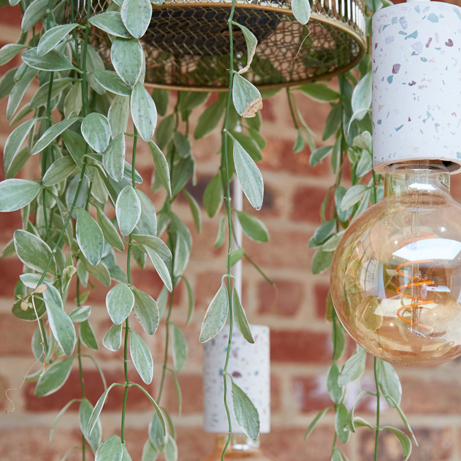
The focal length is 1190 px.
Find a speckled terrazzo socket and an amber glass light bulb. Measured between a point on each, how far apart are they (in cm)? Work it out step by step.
Speckled terrazzo socket: at (420, 86), depth ≈ 69.7 cm
Amber glass light bulb: at (416, 272), depth ≈ 66.9 cm
Gap across the image ≈ 11.0 cm
Depth gap = 69.7 - 66.9 = 2.8 cm
Distance = √(gap across the image² + depth gap²) = √(11.0² + 2.8²) = 11.4 cm
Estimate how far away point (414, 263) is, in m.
0.67
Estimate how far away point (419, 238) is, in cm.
67.1
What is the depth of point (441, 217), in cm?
68.0
